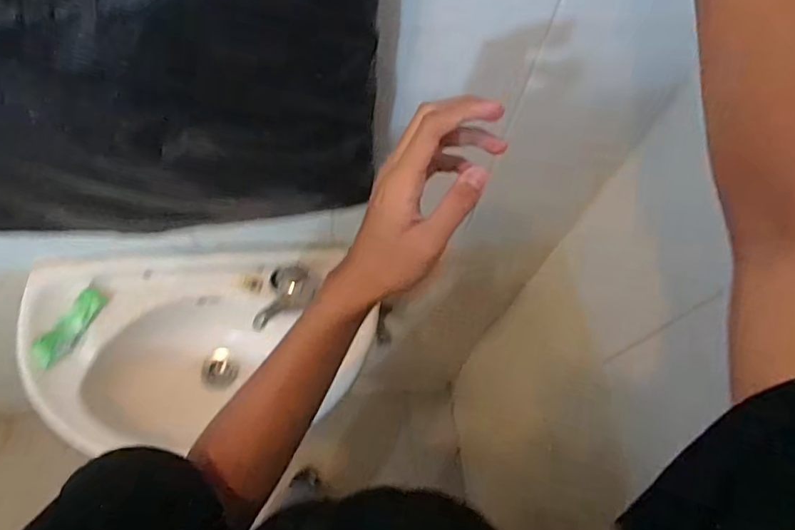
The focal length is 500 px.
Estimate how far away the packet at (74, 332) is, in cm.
72.9
